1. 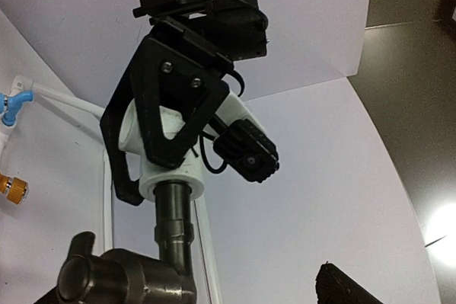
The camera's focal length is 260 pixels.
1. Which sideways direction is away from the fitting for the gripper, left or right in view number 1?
Right
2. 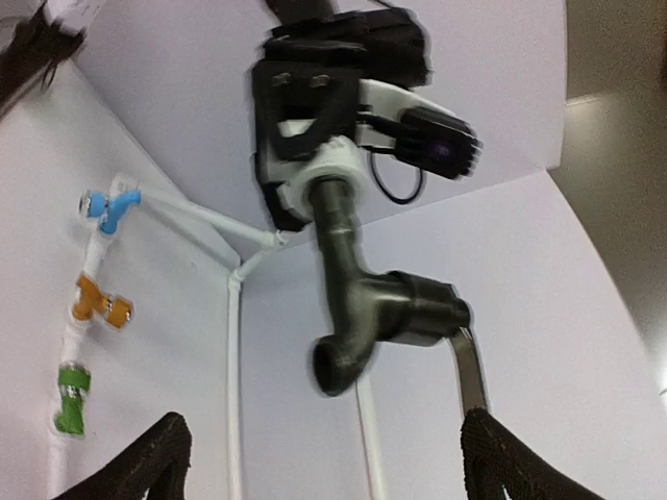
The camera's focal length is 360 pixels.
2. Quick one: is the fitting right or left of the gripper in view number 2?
Left
